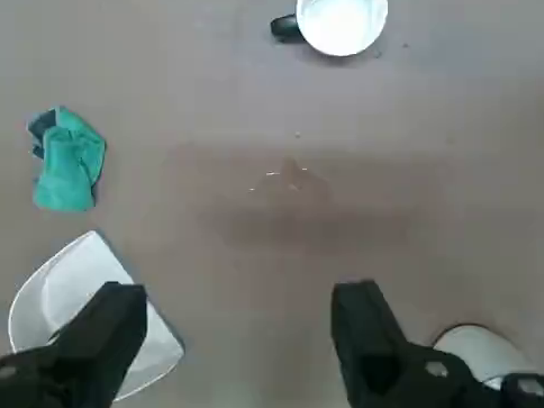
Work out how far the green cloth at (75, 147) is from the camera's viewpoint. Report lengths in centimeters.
It's 55.7 cm away.
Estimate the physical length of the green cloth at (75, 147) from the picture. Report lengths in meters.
Looks like 0.125 m.
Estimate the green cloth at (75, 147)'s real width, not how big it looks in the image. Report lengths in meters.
About 0.070 m, judging by the image.
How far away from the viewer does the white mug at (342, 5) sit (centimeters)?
52.1 cm or so.
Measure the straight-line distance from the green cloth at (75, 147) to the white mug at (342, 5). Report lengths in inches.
Around 14.9 in, point to point.
